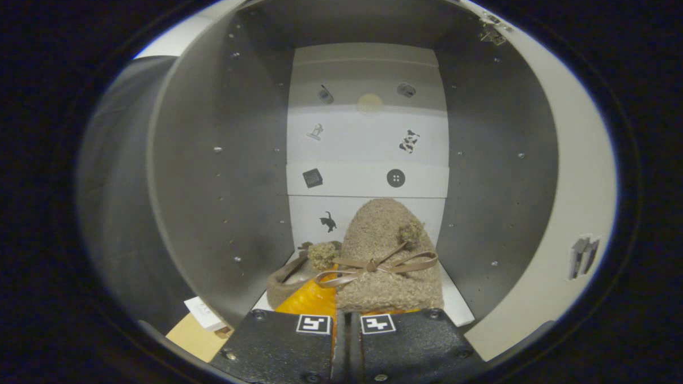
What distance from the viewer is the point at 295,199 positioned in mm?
425

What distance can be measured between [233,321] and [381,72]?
0.638 m

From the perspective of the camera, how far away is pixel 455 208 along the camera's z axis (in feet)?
1.094

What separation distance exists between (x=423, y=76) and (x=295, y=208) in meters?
0.489

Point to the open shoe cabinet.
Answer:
[220, 174]

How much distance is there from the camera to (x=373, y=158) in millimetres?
388

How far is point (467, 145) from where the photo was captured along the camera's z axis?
0.282 metres

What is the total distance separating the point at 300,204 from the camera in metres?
0.427

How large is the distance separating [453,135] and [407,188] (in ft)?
0.573

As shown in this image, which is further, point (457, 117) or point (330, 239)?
point (330, 239)

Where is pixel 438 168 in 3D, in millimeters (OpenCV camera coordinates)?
(217, -62, 373)

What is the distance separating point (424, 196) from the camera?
38.9 cm

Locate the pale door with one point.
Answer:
(577, 214)

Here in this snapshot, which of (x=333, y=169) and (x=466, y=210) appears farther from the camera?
(x=333, y=169)

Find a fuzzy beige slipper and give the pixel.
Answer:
(386, 259)

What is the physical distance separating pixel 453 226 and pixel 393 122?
11.30 inches

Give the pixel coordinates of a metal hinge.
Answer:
[492, 35]

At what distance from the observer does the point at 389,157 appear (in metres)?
0.384

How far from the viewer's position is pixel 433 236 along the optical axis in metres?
0.409

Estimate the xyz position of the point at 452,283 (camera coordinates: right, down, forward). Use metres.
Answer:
(0.229, 0.215, 0.290)

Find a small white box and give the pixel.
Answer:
(204, 313)
